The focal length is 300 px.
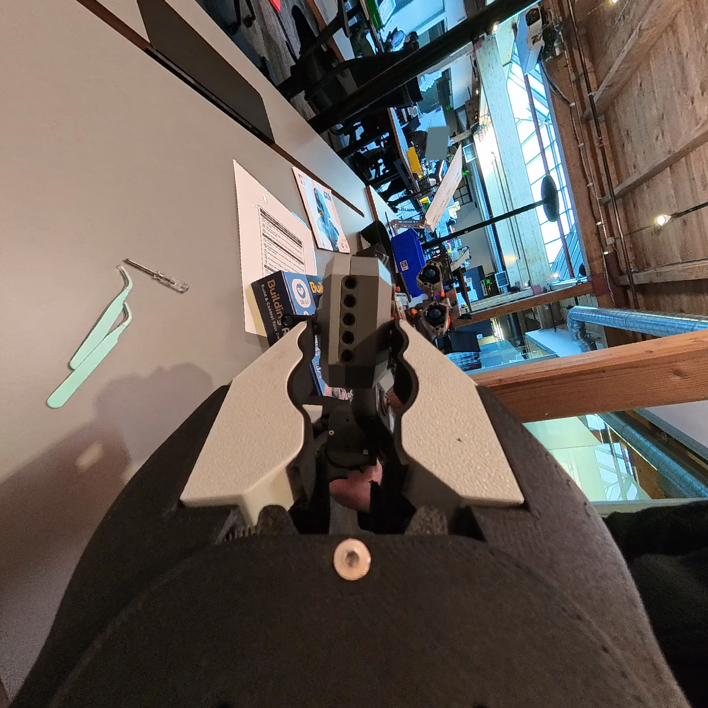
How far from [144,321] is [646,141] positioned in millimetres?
5822

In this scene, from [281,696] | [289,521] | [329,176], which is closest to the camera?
[281,696]

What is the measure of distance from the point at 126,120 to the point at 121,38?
0.356ft

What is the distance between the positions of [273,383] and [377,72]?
2340 mm

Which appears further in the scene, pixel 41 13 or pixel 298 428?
pixel 41 13

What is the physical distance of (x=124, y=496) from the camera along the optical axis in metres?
0.06

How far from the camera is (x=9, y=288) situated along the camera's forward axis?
7.92 inches

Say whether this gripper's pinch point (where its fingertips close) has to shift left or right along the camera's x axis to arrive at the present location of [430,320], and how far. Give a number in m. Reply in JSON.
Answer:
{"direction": "right", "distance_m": 0.114}

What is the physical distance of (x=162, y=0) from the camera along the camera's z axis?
1.307 ft

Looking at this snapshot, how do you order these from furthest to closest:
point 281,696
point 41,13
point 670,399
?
1. point 670,399
2. point 41,13
3. point 281,696

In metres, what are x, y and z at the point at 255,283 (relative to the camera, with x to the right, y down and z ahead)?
(-0.141, -0.101, 0.424)

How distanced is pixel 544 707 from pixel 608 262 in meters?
6.31

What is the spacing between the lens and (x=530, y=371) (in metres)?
1.08

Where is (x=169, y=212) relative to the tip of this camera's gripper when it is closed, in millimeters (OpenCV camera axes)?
(-206, -142, 180)

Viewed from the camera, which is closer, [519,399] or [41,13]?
[41,13]

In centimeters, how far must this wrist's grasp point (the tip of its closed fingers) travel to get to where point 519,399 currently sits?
111.9

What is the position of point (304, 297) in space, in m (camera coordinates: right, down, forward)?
(-0.074, -0.084, 0.442)

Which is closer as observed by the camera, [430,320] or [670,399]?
[430,320]

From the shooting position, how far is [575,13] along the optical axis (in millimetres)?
4109

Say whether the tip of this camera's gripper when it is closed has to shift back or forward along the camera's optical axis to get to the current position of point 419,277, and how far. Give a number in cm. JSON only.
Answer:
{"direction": "forward", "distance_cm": 32.7}

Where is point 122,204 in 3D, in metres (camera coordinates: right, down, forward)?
(-0.222, -0.144, 0.286)

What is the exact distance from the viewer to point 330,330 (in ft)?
0.44

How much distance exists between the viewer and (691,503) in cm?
32.8

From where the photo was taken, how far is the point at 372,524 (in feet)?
1.02

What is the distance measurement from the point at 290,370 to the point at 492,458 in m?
0.06

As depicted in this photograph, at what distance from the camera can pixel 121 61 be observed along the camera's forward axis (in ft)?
1.05

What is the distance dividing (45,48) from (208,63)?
27.5 centimetres
